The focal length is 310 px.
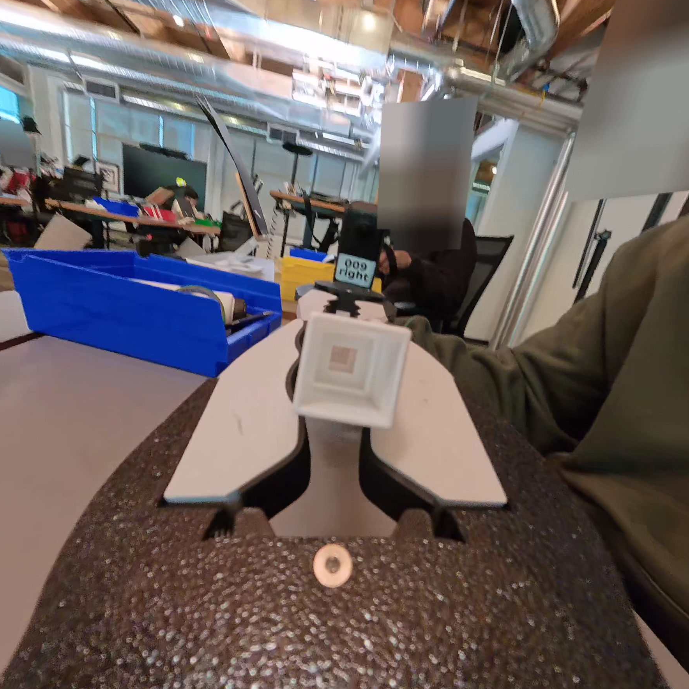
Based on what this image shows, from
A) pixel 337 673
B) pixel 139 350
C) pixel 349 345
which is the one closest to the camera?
pixel 337 673

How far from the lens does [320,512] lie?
0.759 feet

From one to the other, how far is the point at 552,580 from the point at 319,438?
27.9 centimetres

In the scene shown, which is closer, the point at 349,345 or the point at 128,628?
the point at 128,628

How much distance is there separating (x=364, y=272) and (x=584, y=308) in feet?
0.880

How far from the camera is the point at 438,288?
1.089 m

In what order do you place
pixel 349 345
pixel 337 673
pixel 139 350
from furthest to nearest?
pixel 139 350 → pixel 349 345 → pixel 337 673

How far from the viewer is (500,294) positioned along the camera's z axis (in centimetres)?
409.8

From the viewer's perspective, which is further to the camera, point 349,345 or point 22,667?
point 349,345

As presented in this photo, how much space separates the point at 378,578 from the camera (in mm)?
47

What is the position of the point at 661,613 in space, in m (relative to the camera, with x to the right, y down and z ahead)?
(0.203, 0.173, 0.206)

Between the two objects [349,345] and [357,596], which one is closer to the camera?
[357,596]

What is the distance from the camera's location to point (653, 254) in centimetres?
33.1

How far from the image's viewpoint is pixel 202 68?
4636 millimetres

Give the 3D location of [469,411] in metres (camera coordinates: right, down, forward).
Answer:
(0.032, 0.018, 0.083)

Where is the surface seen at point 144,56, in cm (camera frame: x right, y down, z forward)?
(-291.1, -415.5, 452.3)

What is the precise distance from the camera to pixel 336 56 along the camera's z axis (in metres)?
3.149

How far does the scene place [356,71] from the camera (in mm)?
3467

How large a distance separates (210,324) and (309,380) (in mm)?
318

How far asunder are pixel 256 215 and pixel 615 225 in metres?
3.291

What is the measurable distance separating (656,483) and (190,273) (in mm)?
658

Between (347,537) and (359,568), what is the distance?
19.6 cm

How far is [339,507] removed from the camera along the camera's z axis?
239 millimetres
